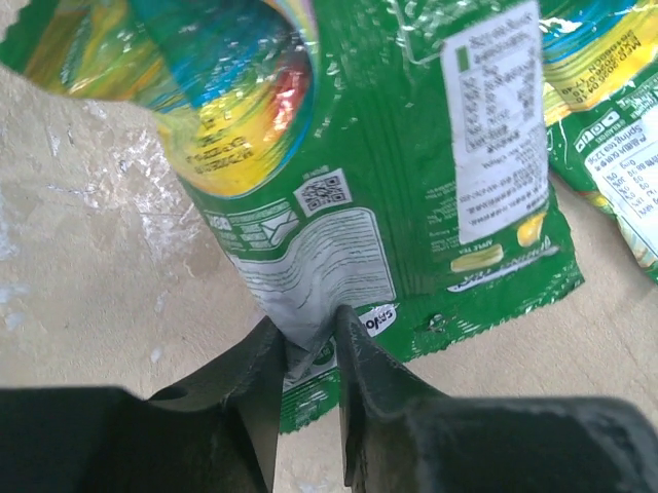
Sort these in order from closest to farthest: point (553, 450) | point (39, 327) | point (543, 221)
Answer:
point (553, 450) < point (543, 221) < point (39, 327)

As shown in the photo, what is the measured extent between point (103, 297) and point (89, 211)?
33 millimetres

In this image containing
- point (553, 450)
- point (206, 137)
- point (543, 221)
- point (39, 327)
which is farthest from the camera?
point (39, 327)

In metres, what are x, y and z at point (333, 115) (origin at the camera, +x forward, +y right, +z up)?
(0.083, 0.000, 0.028)

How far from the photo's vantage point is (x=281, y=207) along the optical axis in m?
0.093

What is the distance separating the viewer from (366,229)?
106 mm

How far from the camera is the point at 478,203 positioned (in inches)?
4.16

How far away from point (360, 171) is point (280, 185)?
19 mm

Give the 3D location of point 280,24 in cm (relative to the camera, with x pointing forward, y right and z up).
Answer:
(7.4, -1.0, 4.2)

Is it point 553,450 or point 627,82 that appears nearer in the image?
point 553,450

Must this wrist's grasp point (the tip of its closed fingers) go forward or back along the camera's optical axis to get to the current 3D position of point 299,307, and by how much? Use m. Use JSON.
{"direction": "back", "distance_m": 0.033}

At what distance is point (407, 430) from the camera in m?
0.034

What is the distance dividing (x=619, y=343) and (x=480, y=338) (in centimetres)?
6.4

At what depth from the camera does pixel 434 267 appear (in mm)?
121

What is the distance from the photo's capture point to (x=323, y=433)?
0.555 ft

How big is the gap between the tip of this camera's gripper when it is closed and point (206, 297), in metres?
0.041

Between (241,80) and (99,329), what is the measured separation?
12.2cm

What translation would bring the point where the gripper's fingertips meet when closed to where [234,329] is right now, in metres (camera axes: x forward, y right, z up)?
(0.008, -0.031, -0.006)

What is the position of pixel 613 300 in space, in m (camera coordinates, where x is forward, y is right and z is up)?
(0.167, 0.118, -0.021)

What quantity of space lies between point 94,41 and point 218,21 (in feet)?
0.068

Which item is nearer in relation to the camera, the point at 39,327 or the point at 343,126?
the point at 343,126

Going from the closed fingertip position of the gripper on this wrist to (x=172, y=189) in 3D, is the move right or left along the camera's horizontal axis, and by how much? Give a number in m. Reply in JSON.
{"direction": "left", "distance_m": 0.050}

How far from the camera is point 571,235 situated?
159 mm

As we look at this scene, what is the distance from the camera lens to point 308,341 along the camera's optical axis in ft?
0.417

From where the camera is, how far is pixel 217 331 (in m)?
0.156

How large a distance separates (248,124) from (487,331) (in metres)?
0.132
